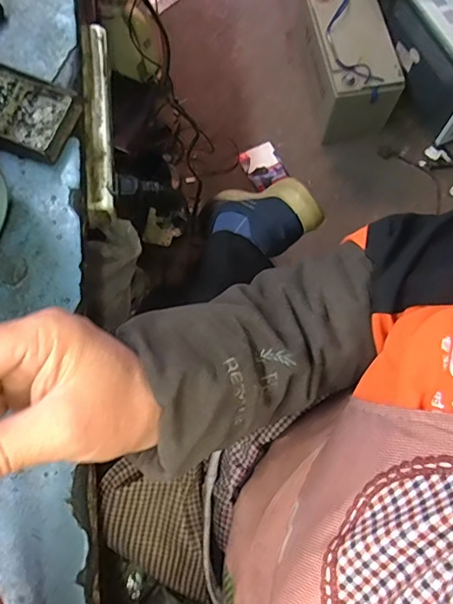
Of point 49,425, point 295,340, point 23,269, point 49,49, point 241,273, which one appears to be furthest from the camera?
point 241,273

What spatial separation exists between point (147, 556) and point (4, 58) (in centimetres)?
52.3

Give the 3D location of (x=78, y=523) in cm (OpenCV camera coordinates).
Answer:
(-10.7, 15.9, 36.6)

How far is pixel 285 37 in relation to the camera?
141.2 cm

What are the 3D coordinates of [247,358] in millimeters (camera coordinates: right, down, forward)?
(13, 34, 306)

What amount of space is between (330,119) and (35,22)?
949 millimetres

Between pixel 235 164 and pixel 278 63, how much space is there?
0.326 m

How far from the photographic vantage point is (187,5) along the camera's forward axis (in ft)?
5.012

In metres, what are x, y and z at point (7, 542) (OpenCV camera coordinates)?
(-0.157, 0.171, 0.362)

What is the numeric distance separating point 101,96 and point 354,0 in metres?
1.044

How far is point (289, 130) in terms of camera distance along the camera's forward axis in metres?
1.405

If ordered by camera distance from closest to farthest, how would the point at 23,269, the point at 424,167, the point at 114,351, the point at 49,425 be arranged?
the point at 49,425 → the point at 114,351 → the point at 23,269 → the point at 424,167

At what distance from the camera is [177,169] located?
136.4 cm

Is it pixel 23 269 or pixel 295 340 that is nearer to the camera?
pixel 295 340

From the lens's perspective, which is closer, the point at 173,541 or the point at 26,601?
the point at 26,601

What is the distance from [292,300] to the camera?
1.131 feet

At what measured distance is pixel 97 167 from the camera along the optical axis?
480 mm

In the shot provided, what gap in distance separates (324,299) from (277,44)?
1.312 m

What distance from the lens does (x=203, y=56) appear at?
4.829 feet

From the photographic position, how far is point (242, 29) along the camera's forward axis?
148.4cm

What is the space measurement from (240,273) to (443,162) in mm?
980

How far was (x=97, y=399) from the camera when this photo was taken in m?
0.259
